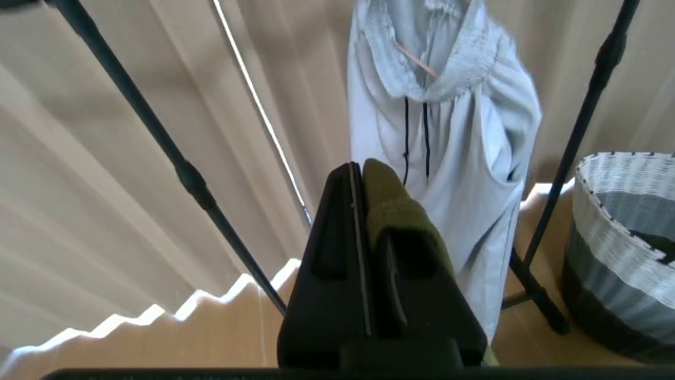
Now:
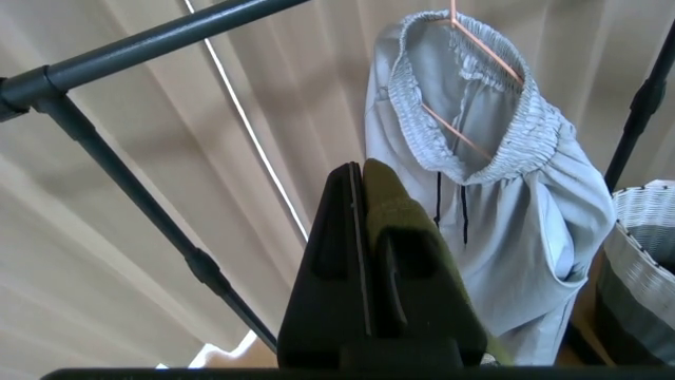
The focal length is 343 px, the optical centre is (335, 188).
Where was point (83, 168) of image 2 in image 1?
[87, 95]
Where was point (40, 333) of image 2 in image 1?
[43, 261]
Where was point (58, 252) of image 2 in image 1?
[61, 180]
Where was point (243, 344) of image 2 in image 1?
[234, 289]
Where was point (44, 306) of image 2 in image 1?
[47, 234]
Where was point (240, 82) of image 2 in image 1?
[236, 21]
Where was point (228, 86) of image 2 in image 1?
[224, 23]
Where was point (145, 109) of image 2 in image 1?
[145, 40]
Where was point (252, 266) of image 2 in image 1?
[242, 211]
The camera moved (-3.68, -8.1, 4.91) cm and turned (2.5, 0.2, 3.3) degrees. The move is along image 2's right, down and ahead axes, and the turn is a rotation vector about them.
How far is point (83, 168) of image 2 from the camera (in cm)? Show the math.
Same point in image 1: (87, 95)
Lens distortion: small
With the camera's turn undone = (87, 95) rotated by (-2.5, -0.2, -3.3) degrees = (83, 125)
Disparity in y = 125 - 168 = -43 px
Pixels from centre = 125 - 188 = -63 px
Depth = (focal length * move down - pixels from centre * move ahead) / disparity = (343 * (-8.1) - (-63) * 4.91) / (-43) = (-2778.3 - (-309.33)) / (-43) = -2468.97 / (-43) = 57.4 cm
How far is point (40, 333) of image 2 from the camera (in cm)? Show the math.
Same point in image 1: (43, 261)
Lens distortion: small
With the camera's turn undone = (43, 261) rotated by (-2.5, -0.2, -3.3) degrees = (43, 294)
Disparity in y = 294 - 333 = -39 px
Pixels from centre = 294 - 188 = 106 px
Depth = (focal length * move down - pixels from centre * move ahead) / disparity = (343 * (-8.1) - 106 * 4.91) / (-39) = (-2778.3 - 520.46) / (-39) = -3298.76 / (-39) = 84.6 cm
